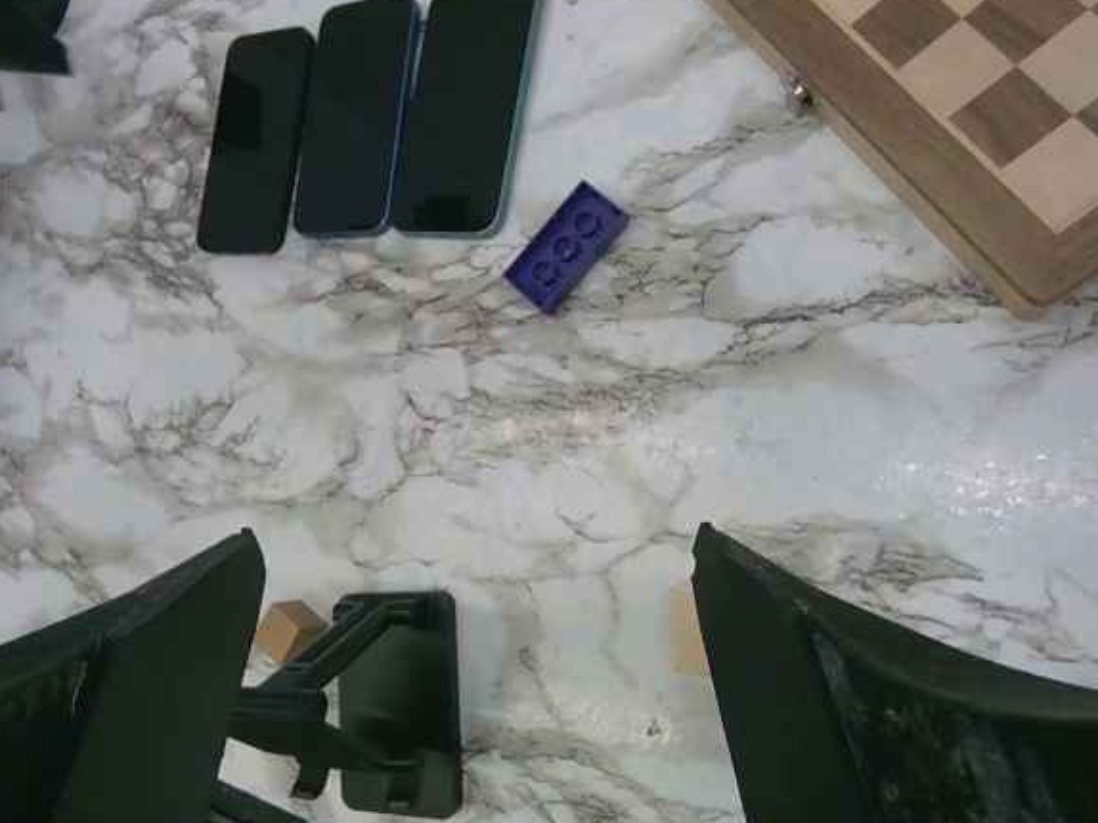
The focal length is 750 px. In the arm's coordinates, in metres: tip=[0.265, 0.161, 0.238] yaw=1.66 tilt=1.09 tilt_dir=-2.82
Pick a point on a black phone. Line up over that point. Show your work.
Black phone: at (257, 138)
Where the gripper would land: (689, 562)
Error right in the image ≈ -0.258 m
Error up in the image ≈ 0.274 m
Image right, in the arm's axes = (cos(yaw), sin(yaw)) = (cos(1.66), sin(1.66)) = (-0.089, 0.996)
Image up, in the arm's axes = (-sin(yaw), cos(yaw)) = (-0.996, -0.089)
Move = error right × image right + error up × image up = -0.258 × (-0.089, 0.996) + 0.274 × (-0.996, -0.089) = (-0.250, -0.281) m
Target = tip + move = (0.265, 0.161) + (-0.250, -0.281) = (0.015, -0.120) m
Distance to move = √((-0.250)² + (-0.281)²) = 0.376 m
Already lined up (within 0.02 m)? 0.376 ≥ 0.02, so no
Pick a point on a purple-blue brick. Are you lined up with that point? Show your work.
Purple-blue brick: at (584, 226)
Where the gripper would land: (689, 562)
Error right in the image ≈ -0.042 m
Error up in the image ≈ 0.170 m
Image right, in the arm's axes = (cos(yaw), sin(yaw)) = (cos(1.66), sin(1.66)) = (-0.089, 0.996)
Image up, in the arm's axes = (-sin(yaw), cos(yaw)) = (-0.996, -0.089)
Move = error right × image right + error up × image up = -0.042 × (-0.089, 0.996) + 0.170 × (-0.996, -0.089) = (-0.166, -0.057) m
Target = tip + move = (0.265, 0.161) + (-0.166, -0.057) = (0.099, 0.104) m
Distance to move = √((-0.166)² + (-0.057)²) = 0.176 m
Lined up (within 0.02 m)? 0.176 ≥ 0.02, so no
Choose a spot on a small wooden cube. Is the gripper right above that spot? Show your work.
Small wooden cube: at (291, 626)
Where the gripper would land: (689, 562)
Error right in the image ≈ -0.212 m
Error up in the image ≈ -0.031 m
Image right, in the arm's axes = (cos(yaw), sin(yaw)) = (cos(1.66), sin(1.66)) = (-0.089, 0.996)
Image up, in the arm's axes = (-sin(yaw), cos(yaw)) = (-0.996, -0.089)
Move = error right × image right + error up × image up = -0.212 × (-0.089, 0.996) + (-0.031) × (-0.996, -0.089) = (0.050, -0.208) m
Target = tip + move = (0.265, 0.161) + (0.050, -0.208) = (0.315, -0.047) m
Distance to move = √(0.050² + (-0.208)²) = 0.214 m
Lined up (within 0.02 m)? 0.214 ≥ 0.02, so no
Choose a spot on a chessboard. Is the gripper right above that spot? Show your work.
Chessboard: at (970, 92)
Where the gripper would land: (689, 562)
Error right in the image ≈ 0.129 m
Error up in the image ≈ 0.186 m
Image right, in the arm's axes = (cos(yaw), sin(yaw)) = (cos(1.66), sin(1.66)) = (-0.089, 0.996)
Image up, in the arm's axes = (-sin(yaw), cos(yaw)) = (-0.996, -0.089)
Move = error right × image right + error up × image up = 0.129 × (-0.089, 0.996) + 0.186 × (-0.996, -0.089) = (-0.197, 0.112) m
Target = tip + move = (0.265, 0.161) + (-0.197, 0.112) = (0.068, 0.273) m
Distance to move = √((-0.197)² + 0.112²) = 0.227 m
Lined up (within 0.02 m)? 0.227 ≥ 0.02, so no
